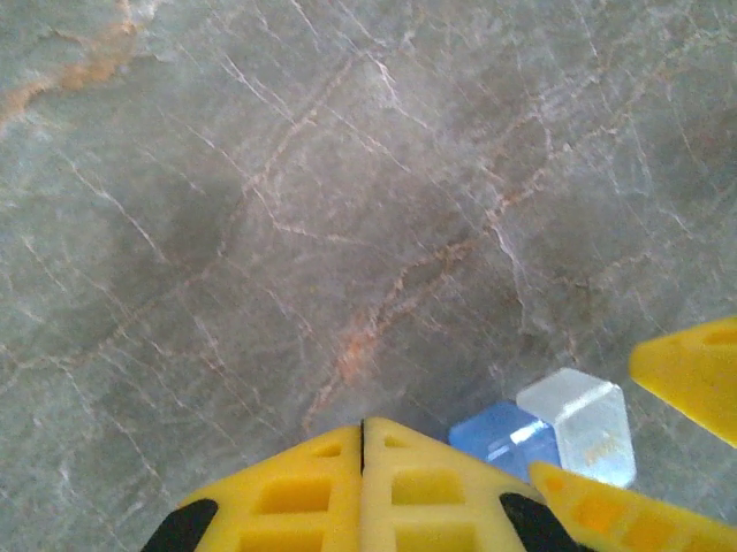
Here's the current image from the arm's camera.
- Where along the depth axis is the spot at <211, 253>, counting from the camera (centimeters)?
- 12 cm
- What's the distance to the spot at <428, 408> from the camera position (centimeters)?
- 15 cm
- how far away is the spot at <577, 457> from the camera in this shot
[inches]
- 6 in
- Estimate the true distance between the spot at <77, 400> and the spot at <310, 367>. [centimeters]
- 6 cm
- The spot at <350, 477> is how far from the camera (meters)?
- 0.07 m
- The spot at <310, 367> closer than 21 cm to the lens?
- yes
